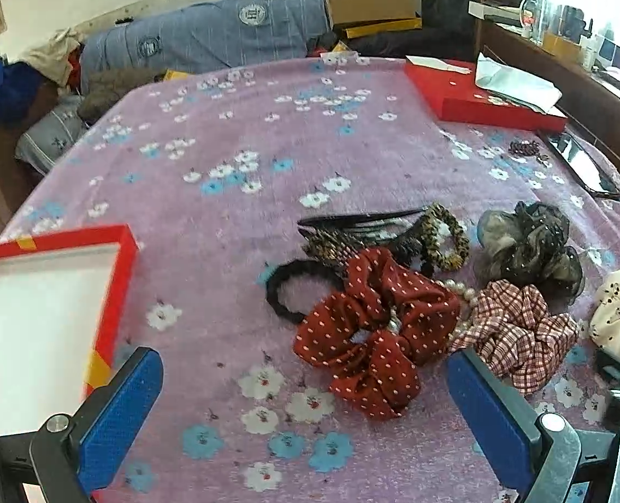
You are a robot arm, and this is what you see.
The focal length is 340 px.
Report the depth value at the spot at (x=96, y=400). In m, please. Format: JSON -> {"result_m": 0.073}
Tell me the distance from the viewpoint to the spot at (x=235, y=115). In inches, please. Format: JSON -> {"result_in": 18.1}
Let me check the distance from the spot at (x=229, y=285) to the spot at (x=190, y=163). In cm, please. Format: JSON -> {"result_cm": 19.7}
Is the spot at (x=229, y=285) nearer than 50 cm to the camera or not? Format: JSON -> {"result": true}
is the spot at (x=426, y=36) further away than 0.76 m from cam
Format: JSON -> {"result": true}
